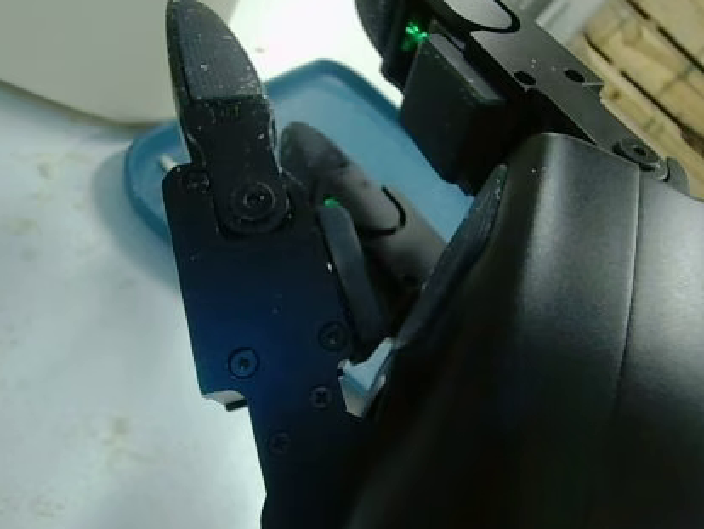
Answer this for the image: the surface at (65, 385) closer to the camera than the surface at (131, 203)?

yep

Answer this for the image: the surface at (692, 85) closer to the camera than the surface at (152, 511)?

nope

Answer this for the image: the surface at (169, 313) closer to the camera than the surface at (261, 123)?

nope

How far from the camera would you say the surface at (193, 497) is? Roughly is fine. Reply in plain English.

I'd say 16 cm.

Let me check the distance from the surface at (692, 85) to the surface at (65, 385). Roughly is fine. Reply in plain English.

My estimate is 331 cm.

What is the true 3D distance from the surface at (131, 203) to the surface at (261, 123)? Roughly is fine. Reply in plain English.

I get 14 cm.

